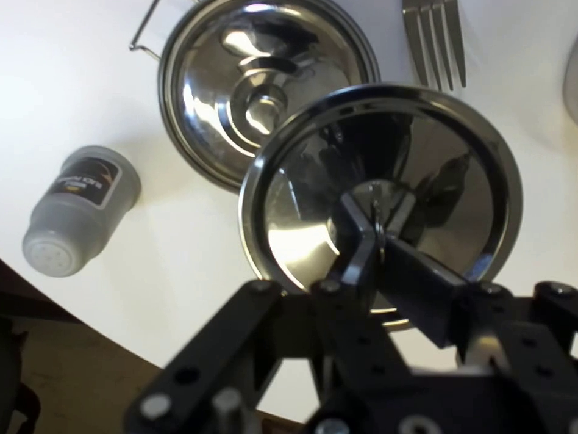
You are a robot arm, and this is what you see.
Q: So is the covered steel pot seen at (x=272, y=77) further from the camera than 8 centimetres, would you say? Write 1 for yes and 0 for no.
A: 1
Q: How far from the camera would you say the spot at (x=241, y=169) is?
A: Approximately 22 centimetres.
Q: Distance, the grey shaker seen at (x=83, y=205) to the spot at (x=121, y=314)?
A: Approximately 13 centimetres.
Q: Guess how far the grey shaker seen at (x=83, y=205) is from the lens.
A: Approximately 23 centimetres.
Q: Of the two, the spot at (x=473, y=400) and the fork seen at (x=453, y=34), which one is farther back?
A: The fork seen at (x=453, y=34).
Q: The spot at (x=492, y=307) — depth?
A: Approximately 12 centimetres.
